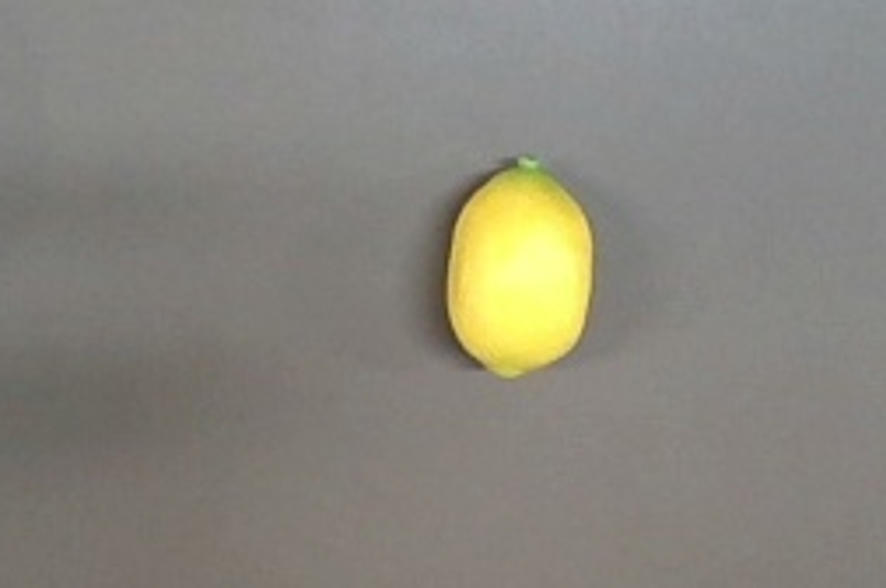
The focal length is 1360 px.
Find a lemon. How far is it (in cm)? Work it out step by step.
Location: (523, 253)
Opposite edges: (520, 159), (520, 372)
Apparent size = 372 − 159 = 213 px
Real size ≈ 9.1 cm
Distance from the camera = focal length × real size ÷ apparent size = 1360 × 9.1 ÷ 213 = 58.1 cm
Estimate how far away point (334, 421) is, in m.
0.623
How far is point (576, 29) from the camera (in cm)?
59.9
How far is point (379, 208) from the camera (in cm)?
60.9
